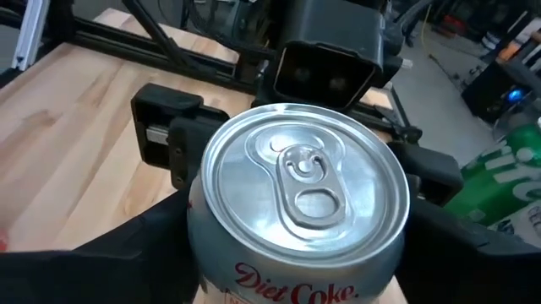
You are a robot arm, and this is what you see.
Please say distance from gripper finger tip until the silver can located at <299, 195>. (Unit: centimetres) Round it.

Distance is 4 cm.

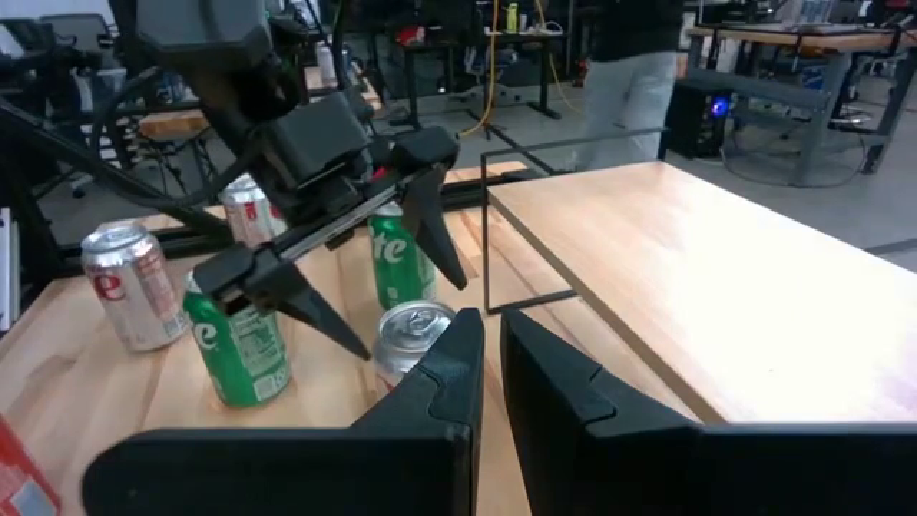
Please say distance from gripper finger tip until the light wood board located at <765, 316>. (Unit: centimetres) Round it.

Distance is 22 cm.

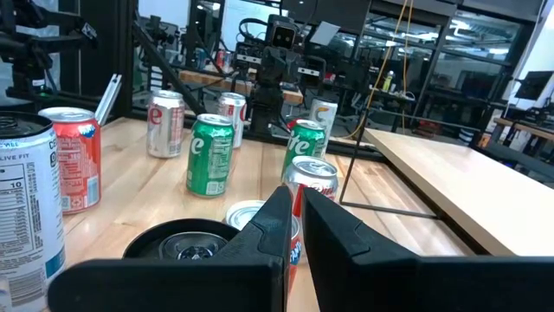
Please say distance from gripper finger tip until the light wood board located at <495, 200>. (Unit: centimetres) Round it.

Distance is 26 cm.

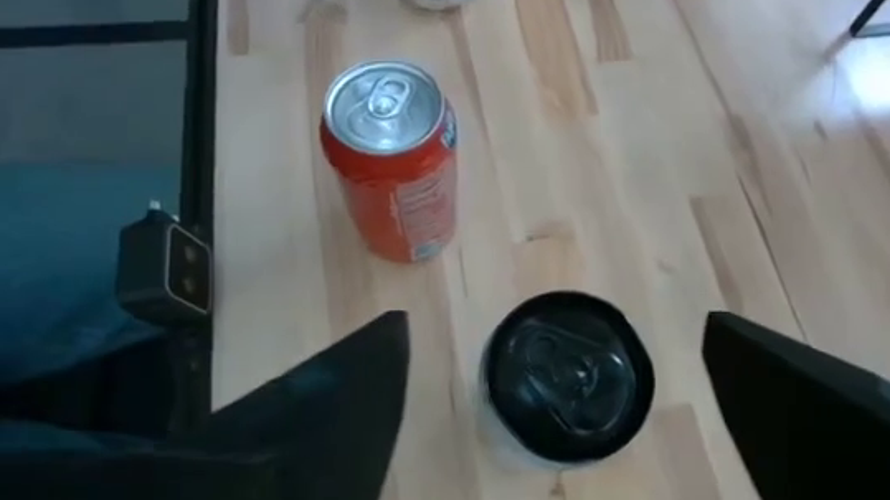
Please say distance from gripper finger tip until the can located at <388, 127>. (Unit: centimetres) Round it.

Distance is 17 cm.

